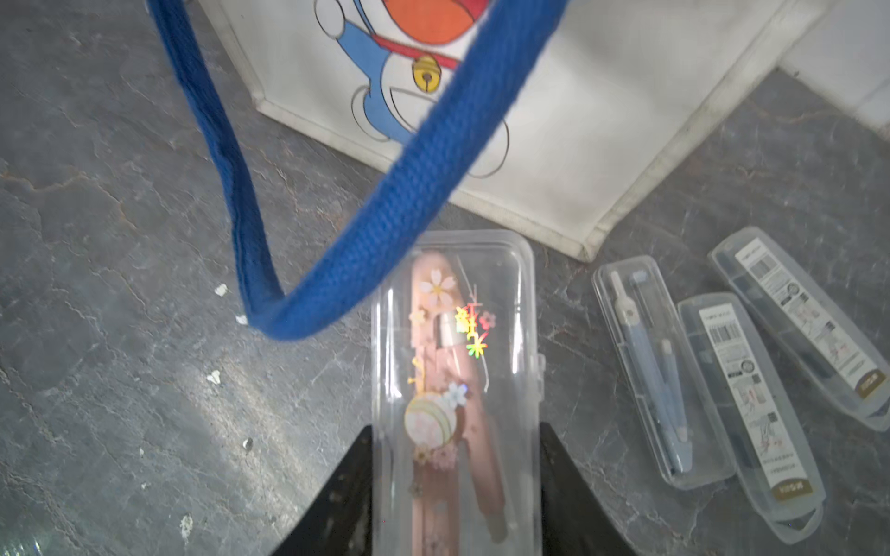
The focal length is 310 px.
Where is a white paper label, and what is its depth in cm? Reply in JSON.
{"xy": [767, 433], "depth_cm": 19.9}
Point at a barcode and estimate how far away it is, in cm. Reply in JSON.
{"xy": [727, 332], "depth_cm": 21.8}
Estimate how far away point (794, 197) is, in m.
0.26
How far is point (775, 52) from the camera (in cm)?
11.8
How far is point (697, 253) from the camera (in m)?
0.25
